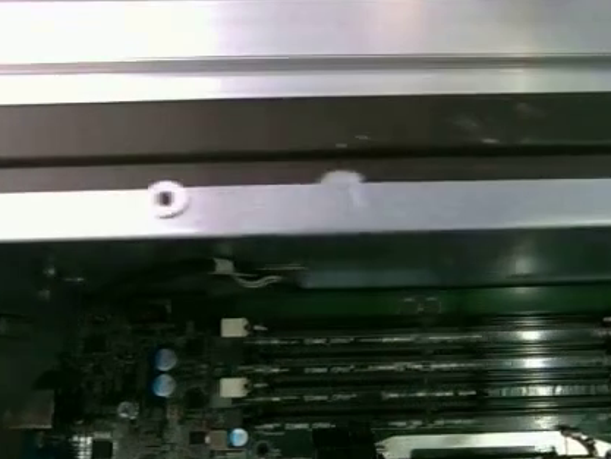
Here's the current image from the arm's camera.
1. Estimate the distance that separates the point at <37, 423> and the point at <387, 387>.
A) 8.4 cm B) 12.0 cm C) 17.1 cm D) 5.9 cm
B)
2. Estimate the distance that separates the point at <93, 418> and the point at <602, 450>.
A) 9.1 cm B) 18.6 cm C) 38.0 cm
B)
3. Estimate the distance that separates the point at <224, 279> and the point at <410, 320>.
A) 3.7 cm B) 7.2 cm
B)
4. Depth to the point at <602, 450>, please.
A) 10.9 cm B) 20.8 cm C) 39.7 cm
B)
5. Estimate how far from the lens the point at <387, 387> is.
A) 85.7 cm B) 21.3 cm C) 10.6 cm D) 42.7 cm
B)
